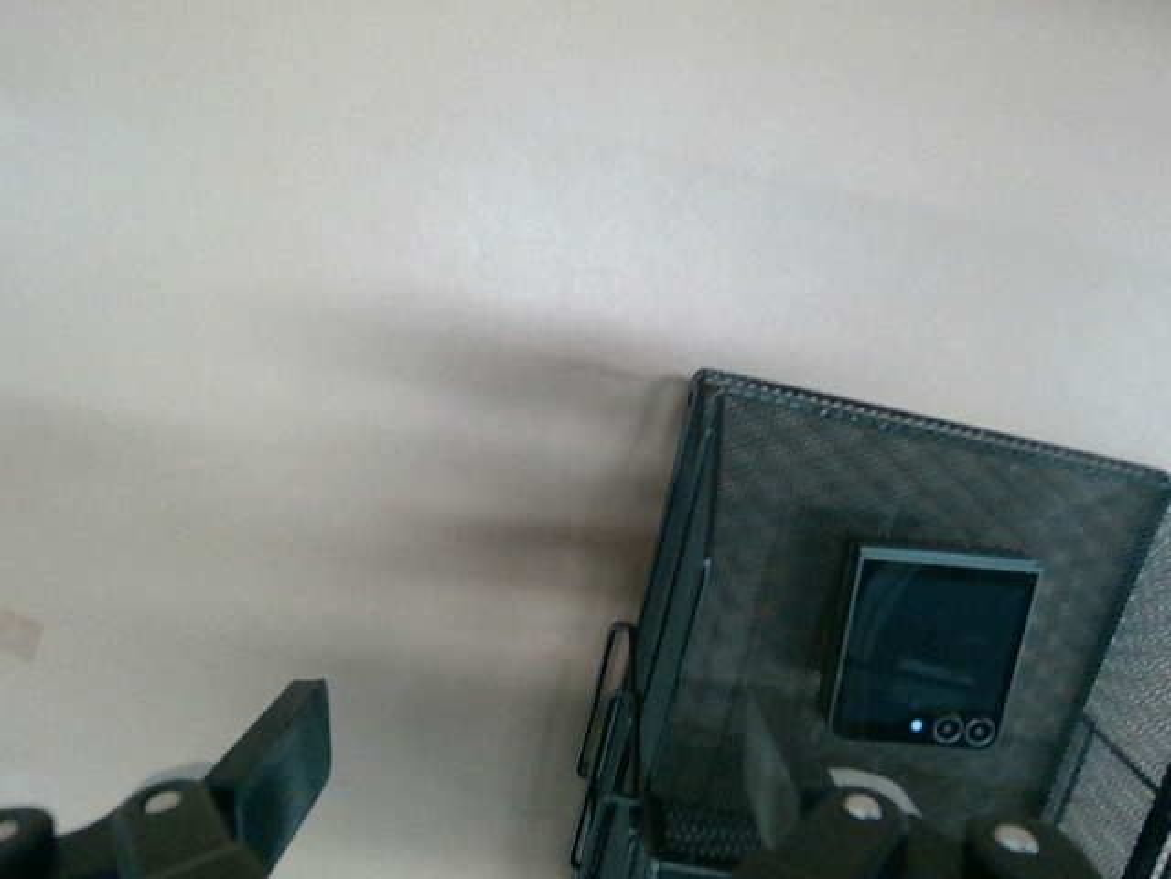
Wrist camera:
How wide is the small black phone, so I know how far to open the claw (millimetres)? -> Around 73 mm
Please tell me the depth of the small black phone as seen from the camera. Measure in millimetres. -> Around 278 mm
